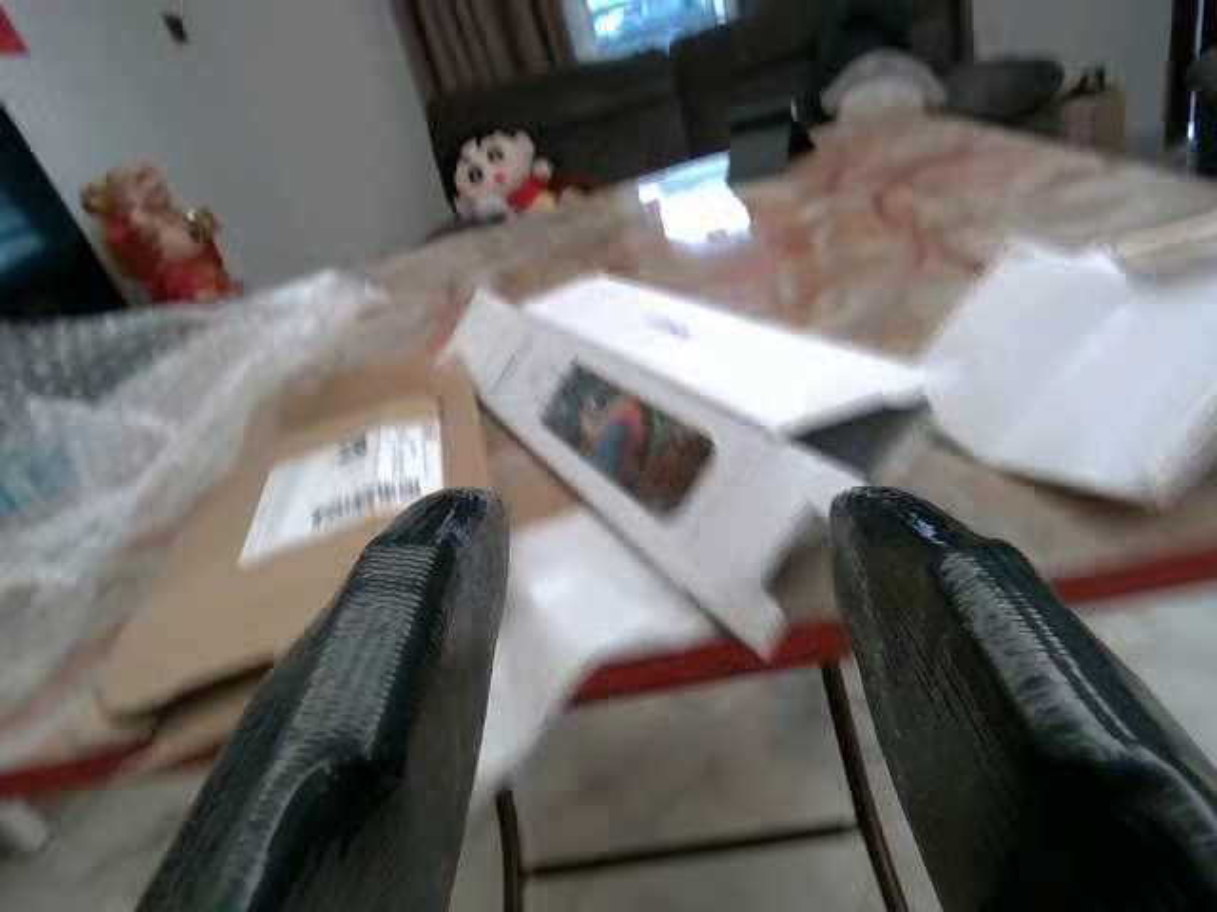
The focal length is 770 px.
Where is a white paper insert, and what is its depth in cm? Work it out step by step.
Location: (373, 474)
Opposite edges: (255, 515), (439, 450)
Size in pixels = √((439 - 255)² + (515 - 450)²) = 195 px
True size ≈ 9.3 cm
Distance = focal length × true size / size in pixels = 770 × 9.3 / 195 = 36.7 cm
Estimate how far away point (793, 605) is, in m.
0.228
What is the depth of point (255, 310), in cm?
43.6
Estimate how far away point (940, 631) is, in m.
0.070
